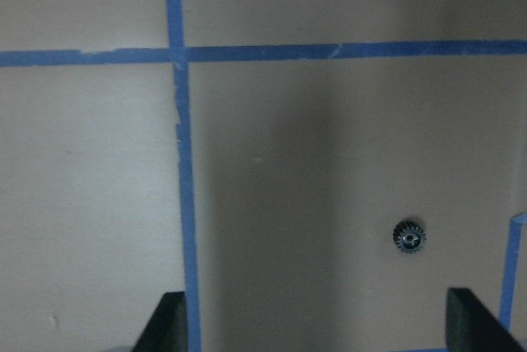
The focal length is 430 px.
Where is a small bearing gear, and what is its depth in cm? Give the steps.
Position in the image: (408, 233)
Endpoints: (396, 224), (420, 248)
Span in pixels = √((420 − 396)² + (248 − 224)²) = 34 px
Actual span ≈ 2.5 cm
Depth = focal length × actual span ÷ span in pixels = 430 × 2.5 ÷ 34 = 31.6 cm
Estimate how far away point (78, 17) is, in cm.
27.4
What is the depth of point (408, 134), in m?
0.299
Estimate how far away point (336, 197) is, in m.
0.308
